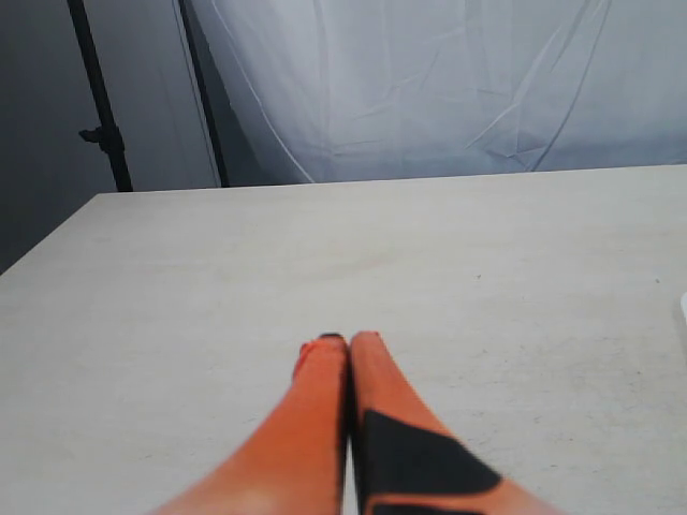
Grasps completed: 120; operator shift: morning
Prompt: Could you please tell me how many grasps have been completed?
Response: 120 grasps have been completed.

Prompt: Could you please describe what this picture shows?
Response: An orange and black gripper points out over a pale, mostly empty tabletop, with hanging sheeting and dark poles behind it.

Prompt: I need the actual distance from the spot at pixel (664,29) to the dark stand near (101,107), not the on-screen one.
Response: Somewhere around 76.9 cm.

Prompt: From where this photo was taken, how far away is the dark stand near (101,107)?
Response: 77.7 cm.

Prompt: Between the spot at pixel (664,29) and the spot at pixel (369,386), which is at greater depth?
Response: The spot at pixel (664,29) is further away.

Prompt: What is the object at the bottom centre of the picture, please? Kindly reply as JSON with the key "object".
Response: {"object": "orange and black gripper"}

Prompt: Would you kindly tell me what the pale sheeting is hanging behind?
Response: Behind the table

